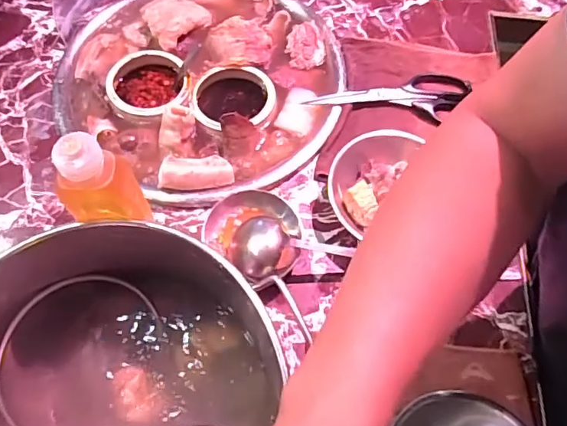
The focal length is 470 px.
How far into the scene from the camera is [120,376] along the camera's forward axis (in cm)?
59.2

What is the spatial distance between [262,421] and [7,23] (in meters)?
0.73

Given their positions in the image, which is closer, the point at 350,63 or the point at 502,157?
the point at 502,157

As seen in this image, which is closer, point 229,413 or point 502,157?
point 502,157

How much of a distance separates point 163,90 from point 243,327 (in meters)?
0.37

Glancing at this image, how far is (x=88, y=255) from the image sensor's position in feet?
1.88

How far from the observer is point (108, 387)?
0.58m

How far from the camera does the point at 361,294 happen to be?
0.31 metres

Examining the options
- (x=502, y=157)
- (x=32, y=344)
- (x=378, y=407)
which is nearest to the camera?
(x=378, y=407)

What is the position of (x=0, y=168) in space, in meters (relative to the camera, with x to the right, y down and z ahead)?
(-0.392, -0.062, 0.610)

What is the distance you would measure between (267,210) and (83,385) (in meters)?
0.30

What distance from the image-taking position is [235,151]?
0.63m

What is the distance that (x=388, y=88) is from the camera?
2.234ft

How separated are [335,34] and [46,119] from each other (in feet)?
1.56

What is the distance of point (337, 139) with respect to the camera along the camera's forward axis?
656mm

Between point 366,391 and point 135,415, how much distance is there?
0.40 meters

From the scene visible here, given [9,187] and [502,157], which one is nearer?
[502,157]

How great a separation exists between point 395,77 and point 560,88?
1.448 ft

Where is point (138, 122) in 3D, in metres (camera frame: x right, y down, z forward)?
(-0.210, -0.130, 0.644)

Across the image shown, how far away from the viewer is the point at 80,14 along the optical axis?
72.4 centimetres

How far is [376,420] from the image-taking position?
0.27 meters

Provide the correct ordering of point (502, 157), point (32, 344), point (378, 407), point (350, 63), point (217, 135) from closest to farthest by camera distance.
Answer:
point (378, 407)
point (502, 157)
point (32, 344)
point (217, 135)
point (350, 63)

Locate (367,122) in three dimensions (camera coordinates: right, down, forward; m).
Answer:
(0.119, -0.132, 0.673)
